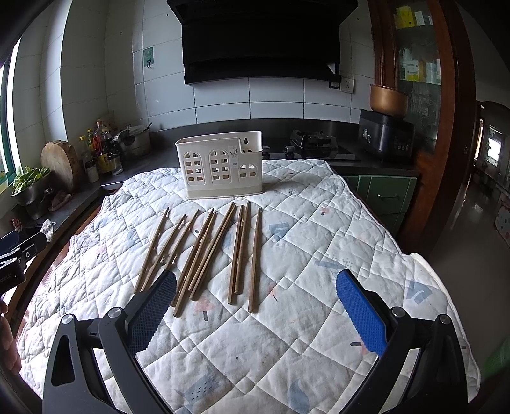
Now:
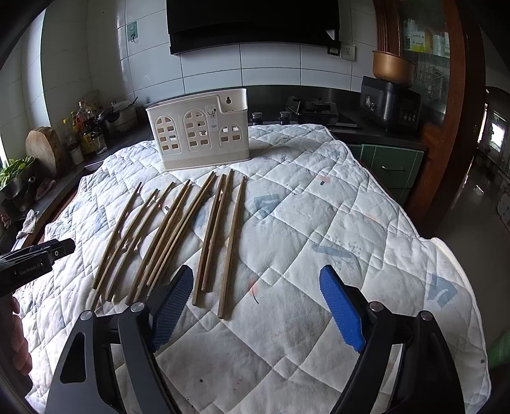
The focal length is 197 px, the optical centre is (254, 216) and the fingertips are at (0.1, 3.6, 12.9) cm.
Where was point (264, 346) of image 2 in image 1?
[283, 330]
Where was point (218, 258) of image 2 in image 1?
[244, 270]
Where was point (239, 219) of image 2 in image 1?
[258, 241]
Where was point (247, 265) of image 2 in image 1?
[267, 275]
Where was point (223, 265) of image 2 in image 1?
[249, 275]
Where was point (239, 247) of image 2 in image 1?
[261, 263]
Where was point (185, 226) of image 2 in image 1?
[216, 246]
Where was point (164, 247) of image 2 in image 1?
[200, 262]
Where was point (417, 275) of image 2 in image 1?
[397, 281]
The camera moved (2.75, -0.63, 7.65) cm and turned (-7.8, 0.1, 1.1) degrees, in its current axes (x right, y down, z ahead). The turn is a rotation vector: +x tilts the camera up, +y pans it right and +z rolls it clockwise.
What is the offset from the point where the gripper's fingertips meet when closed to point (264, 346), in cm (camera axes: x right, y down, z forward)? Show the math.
Match in image 1: (283, 330)
Lens distortion: large, but it has little effect on this depth
Without the rotation = (283, 330) rotated by (7.8, -0.1, -1.1) degrees = (283, 296)
Shift in y = 296 - 346 = -50 px
Pixels from centre = 296 - 216 = 80 px
Depth = (focal length * move down - pixels from centre * move ahead) / shift = (197 * (-0.63) - 80 * 7.65) / (-50) = (-124.11 - 612) / (-50) = -736.11 / (-50) = 14.7 cm
Right of the camera ~ 0.9 cm
Down from the camera ~ 11.5 cm
Offset = (right, down, depth) - fingertips = (0.9, 11.5, 14.7) - (0.1, 3.6, 12.9) = (0.8, 7.9, 1.8) cm
Is that point where the fingertips would close? no
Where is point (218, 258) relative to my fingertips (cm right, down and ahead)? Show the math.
Match in image 1: (244, 270)
Lens distortion: small
Without the rotation = (244, 270) rotated by (7.8, -0.1, -1.1) degrees = (245, 242)
Shift in x = 245 - 218 = 27 px
Pixels from centre = 245 - 254 = -9 px
Depth = (focal length * move right - pixels from centre * move ahead) / shift = (197 * 2.75 - (-9) * 7.65) / 27 = (541.75 - (-68.85)) / 27 = 610.6 / 27 = 22.6 cm
Right of the camera = (x - centre x) * depth / focal length = (218 - 254) * 22.6 / 197 = -4.1 cm
Down from the camera = (y - centre y) * depth / focal length = (258 - 216) * 22.6 / 197 = 4.8 cm
Offset = (right, down, depth) - fingertips = (-4.1, 4.8, 22.6) - (0.1, 3.6, 12.9) = (-4.2, 1.2, 9.7) cm
Is that point where the fingertips would close? no
